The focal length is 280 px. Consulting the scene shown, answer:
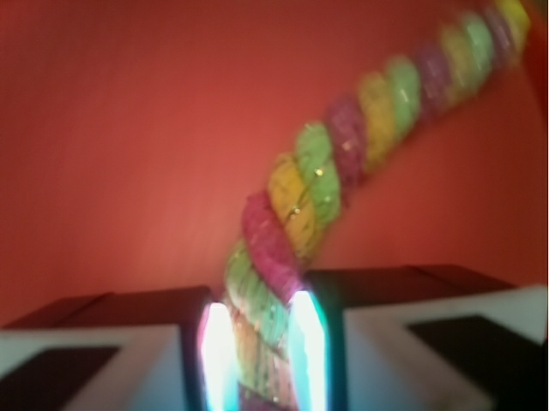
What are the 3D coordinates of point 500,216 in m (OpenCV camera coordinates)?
(0.078, 0.002, 0.087)

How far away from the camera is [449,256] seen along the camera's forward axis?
8.7 centimetres

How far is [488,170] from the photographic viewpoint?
8.8 cm

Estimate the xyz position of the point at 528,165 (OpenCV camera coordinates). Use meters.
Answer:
(0.091, -0.015, 0.087)

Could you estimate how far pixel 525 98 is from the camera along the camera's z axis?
0.089m

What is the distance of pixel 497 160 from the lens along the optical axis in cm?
8.8

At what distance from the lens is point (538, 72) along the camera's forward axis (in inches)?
3.41

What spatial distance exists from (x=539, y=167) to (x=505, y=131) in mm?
17

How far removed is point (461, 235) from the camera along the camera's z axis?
87mm

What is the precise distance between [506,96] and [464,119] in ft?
0.065

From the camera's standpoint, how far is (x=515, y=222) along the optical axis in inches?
3.37

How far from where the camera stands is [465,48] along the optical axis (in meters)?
0.082

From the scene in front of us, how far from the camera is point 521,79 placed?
0.295ft

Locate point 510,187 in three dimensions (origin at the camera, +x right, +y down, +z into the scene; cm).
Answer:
(8.3, -0.7, 8.7)
